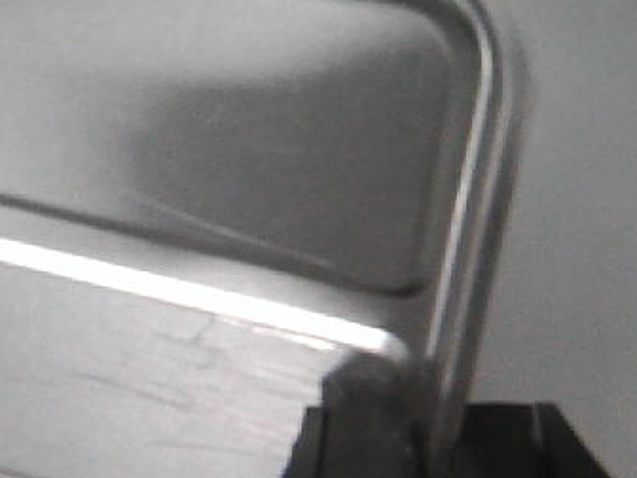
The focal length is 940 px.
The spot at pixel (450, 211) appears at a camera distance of 5 inches.
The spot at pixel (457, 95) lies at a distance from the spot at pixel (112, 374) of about 3 inches.
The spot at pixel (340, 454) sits 4 inches from the camera.
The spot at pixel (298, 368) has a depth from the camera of 6 inches.
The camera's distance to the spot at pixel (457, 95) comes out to 5 inches.
